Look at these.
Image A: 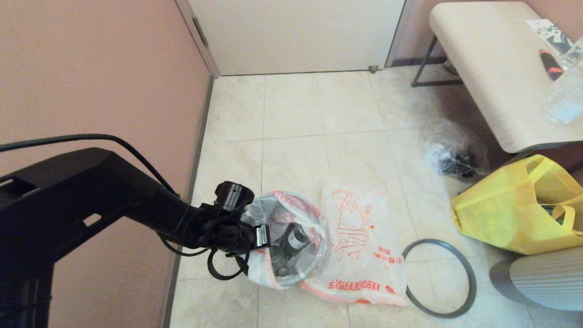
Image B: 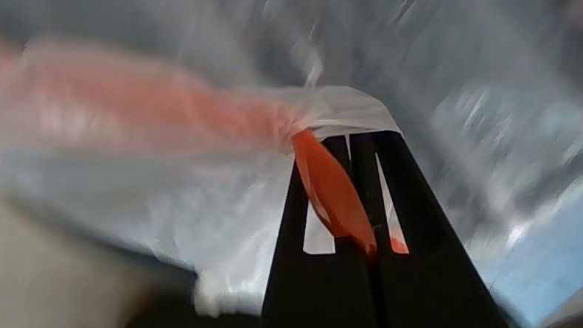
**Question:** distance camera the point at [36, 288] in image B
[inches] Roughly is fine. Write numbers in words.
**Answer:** twenty-two inches

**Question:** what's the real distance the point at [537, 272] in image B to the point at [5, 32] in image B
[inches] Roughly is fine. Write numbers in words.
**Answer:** thirty-nine inches

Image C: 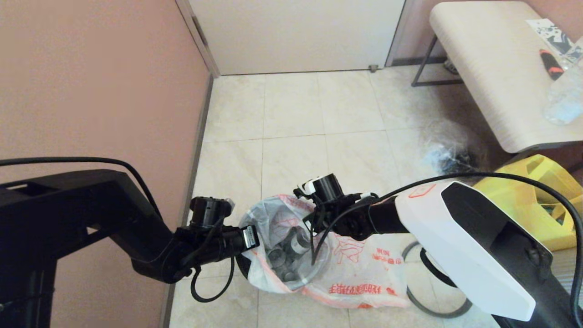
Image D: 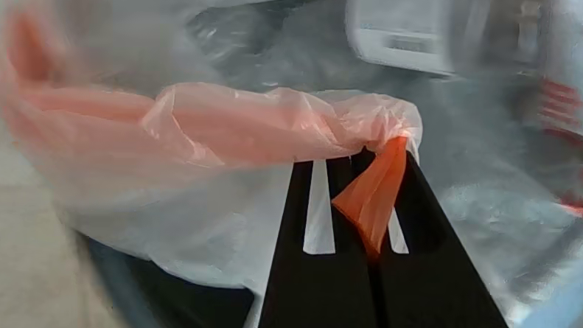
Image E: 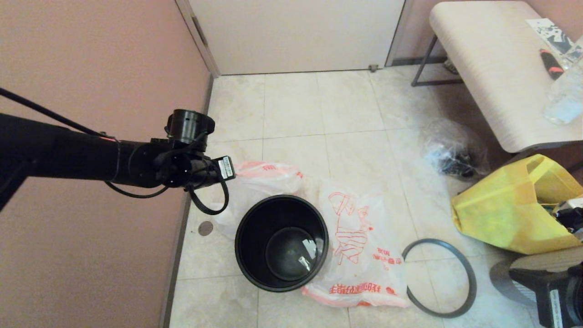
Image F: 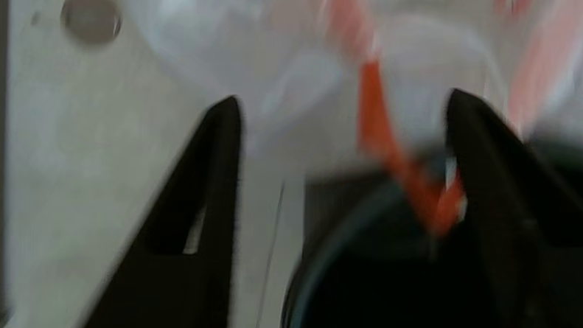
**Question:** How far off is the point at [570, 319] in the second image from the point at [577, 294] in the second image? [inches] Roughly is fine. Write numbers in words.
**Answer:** four inches

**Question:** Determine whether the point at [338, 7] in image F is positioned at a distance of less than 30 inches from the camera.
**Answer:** yes

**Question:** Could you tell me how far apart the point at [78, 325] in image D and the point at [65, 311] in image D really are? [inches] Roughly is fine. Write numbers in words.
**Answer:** one inch

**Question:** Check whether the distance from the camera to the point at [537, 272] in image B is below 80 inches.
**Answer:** yes

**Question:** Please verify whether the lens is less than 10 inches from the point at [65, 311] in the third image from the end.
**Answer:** no

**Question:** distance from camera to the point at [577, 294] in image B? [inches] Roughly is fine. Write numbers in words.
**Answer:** forty-three inches

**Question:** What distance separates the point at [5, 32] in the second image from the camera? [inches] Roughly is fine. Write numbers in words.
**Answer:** fourteen inches

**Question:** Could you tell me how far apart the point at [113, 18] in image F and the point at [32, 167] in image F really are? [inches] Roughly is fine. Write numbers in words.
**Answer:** seven inches

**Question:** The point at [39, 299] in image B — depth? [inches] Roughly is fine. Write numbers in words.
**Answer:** twenty-three inches

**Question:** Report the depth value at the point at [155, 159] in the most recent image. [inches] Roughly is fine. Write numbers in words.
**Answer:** twenty-one inches

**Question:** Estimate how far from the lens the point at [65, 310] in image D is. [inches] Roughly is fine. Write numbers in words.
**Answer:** nineteen inches

